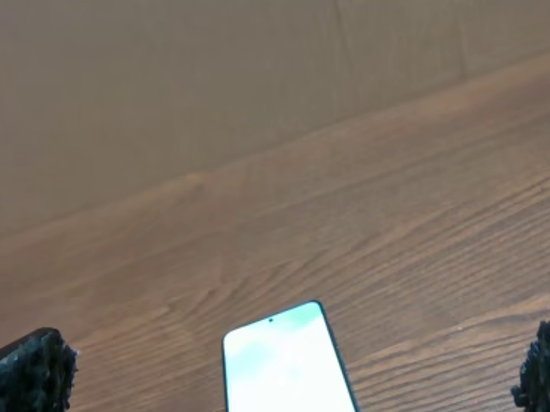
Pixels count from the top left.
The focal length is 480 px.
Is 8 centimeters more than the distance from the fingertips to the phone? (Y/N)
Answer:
N
